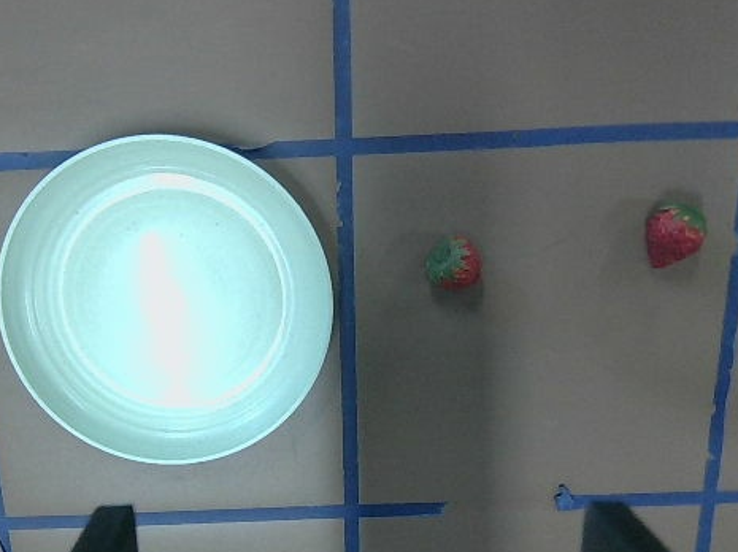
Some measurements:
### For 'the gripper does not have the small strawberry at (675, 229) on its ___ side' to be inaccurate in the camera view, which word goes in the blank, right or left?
right

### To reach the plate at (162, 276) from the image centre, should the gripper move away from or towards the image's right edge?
away from

